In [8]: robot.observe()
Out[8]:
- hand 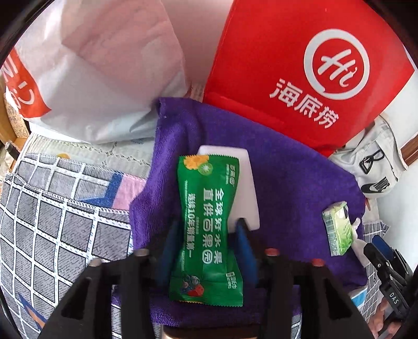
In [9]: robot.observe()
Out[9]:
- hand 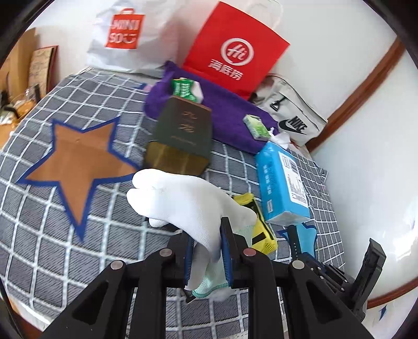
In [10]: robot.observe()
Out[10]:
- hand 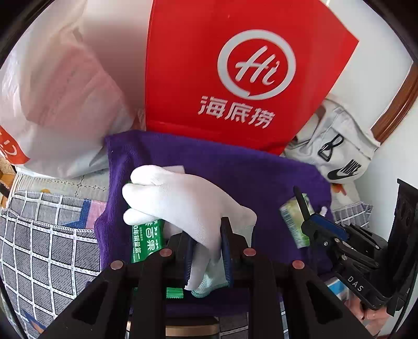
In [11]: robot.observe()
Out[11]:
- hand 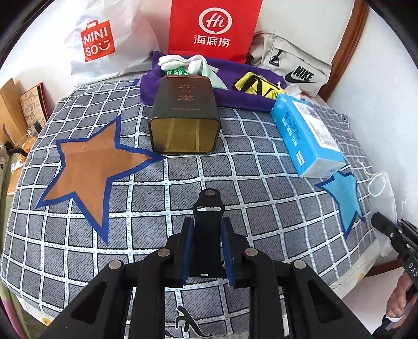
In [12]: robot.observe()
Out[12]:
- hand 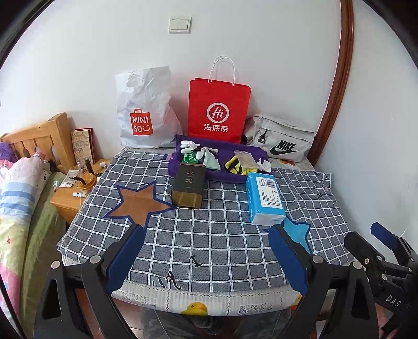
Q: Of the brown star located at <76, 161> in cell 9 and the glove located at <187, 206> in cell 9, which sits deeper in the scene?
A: The farther one is the brown star.
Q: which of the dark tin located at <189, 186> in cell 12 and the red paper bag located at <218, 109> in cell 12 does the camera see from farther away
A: The red paper bag is the farther one.
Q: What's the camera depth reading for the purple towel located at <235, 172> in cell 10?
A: Around 23.5 centimetres.
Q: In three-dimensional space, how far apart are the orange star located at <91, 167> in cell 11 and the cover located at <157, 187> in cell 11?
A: It comes to 9.9 centimetres.
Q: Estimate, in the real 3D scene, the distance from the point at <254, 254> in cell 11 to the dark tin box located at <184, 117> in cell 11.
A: Roughly 14.0 centimetres.
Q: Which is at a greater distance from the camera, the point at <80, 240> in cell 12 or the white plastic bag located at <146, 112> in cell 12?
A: The white plastic bag located at <146, 112> in cell 12 is further away.
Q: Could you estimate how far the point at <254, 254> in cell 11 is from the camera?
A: Looks like 7.6 centimetres.
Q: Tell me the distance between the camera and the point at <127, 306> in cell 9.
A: It's 5.0 centimetres away.
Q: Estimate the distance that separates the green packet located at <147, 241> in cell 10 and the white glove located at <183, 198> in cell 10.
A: About 6.2 centimetres apart.
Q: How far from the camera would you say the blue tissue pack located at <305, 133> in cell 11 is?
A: Somewhere near 19.8 centimetres.
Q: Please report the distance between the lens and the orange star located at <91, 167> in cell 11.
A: It's 17.2 centimetres away.
